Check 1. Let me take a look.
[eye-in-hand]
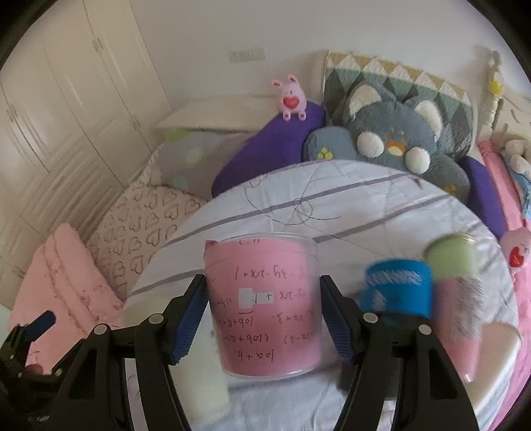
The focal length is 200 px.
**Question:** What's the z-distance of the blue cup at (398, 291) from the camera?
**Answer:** 11.9 centimeters

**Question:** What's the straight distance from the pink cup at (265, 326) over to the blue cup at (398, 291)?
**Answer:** 10.3 centimeters

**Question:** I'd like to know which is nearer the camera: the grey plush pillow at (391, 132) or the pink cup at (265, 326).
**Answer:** the pink cup

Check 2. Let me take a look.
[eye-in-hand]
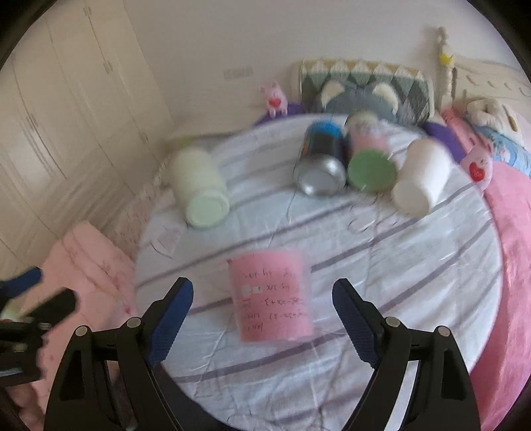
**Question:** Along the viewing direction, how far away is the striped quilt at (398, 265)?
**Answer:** 16.6 centimeters

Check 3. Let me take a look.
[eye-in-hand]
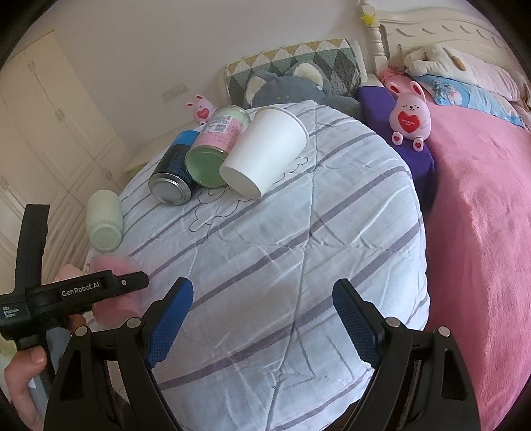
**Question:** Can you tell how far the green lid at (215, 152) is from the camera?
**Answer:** 21.6 centimeters

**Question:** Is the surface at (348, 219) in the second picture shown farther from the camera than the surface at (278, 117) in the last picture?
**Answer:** yes

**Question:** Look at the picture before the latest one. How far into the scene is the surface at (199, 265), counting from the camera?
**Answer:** 22.6 centimeters

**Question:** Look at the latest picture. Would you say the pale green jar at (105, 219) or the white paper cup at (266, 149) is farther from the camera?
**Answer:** the pale green jar

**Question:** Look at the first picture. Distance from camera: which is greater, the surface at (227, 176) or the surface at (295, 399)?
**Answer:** the surface at (227, 176)

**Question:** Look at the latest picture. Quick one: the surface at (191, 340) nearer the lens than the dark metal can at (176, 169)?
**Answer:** yes

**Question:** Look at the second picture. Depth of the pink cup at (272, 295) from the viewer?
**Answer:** 13.2 centimeters

